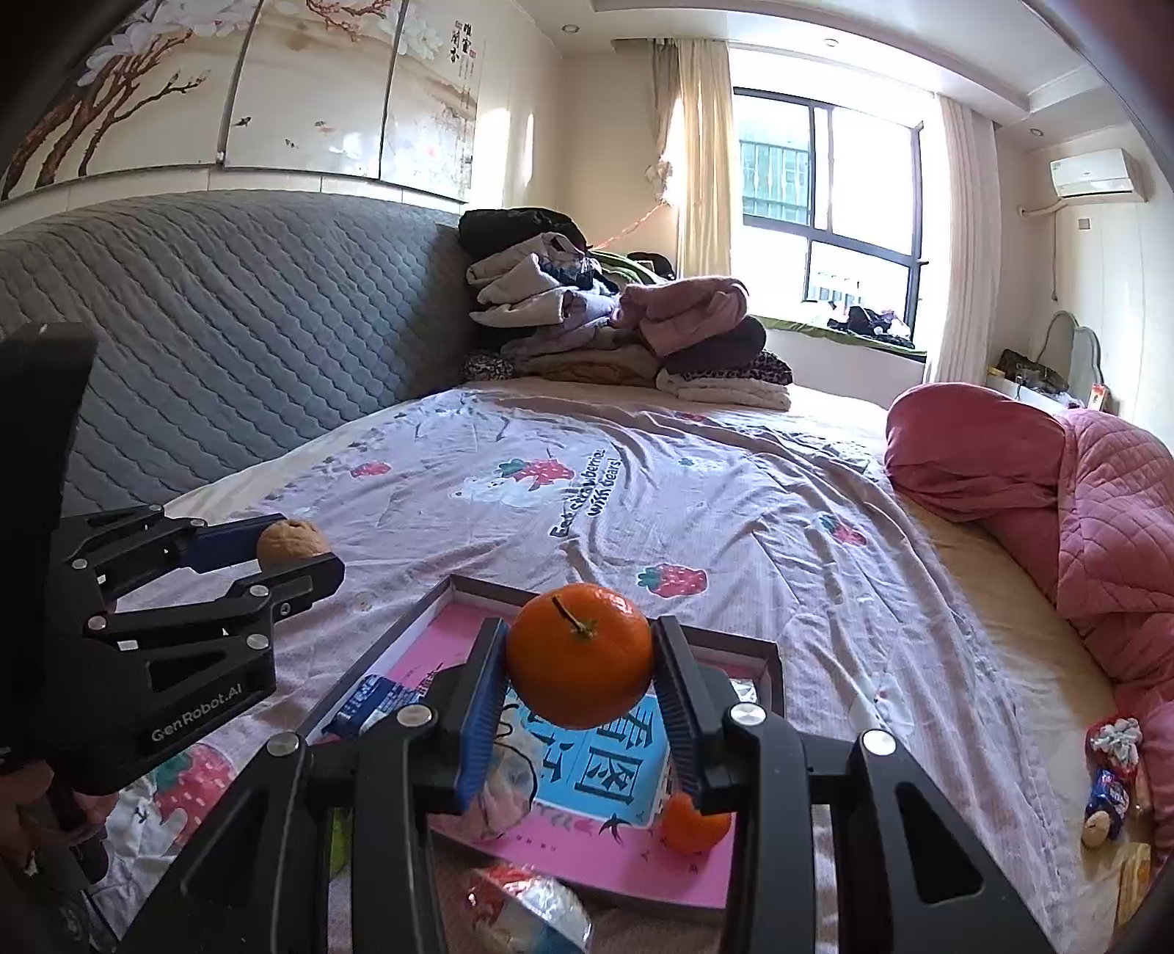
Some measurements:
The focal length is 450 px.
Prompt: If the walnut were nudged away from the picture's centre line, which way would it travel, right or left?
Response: Left

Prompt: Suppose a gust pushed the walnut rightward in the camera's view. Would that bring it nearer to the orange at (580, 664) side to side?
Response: Yes

